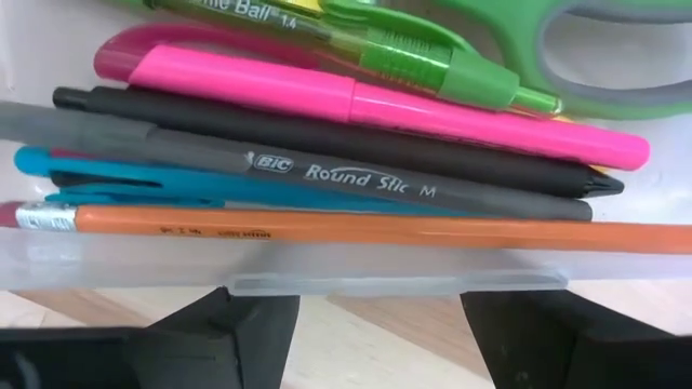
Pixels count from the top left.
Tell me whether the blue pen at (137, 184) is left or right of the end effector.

left

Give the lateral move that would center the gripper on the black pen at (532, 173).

33 mm right

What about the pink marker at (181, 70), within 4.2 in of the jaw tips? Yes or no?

yes

